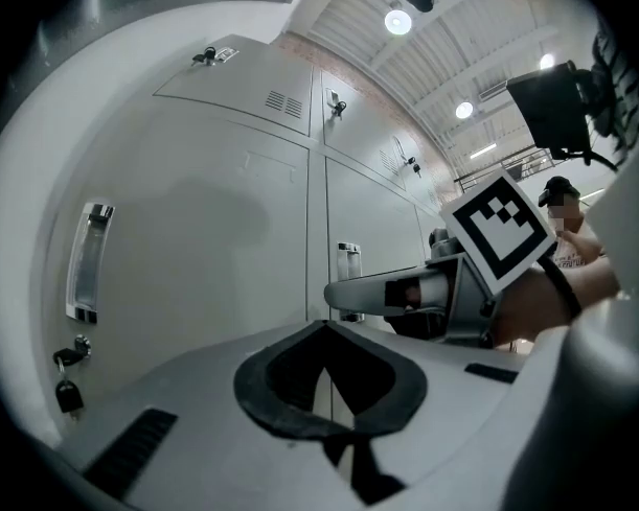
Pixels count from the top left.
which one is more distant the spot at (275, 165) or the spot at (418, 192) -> I'd go with the spot at (418, 192).
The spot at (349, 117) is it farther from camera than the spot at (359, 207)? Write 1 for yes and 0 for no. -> 1
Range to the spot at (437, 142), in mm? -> I'd estimate 3489 millimetres.
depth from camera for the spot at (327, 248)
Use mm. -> Looks like 197 millimetres.
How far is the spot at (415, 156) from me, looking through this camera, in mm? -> Depth: 518 millimetres.
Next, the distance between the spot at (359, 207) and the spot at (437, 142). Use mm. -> 5899 millimetres
